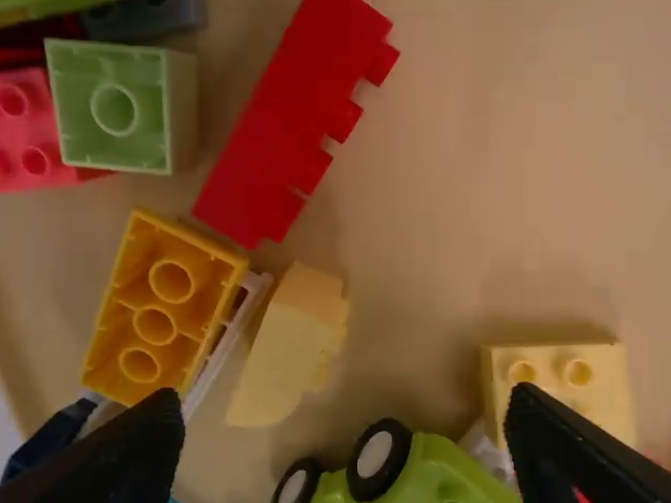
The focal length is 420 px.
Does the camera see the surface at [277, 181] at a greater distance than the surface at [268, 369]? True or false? false
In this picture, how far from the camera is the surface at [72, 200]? 15.0cm
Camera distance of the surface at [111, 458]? 6.7cm
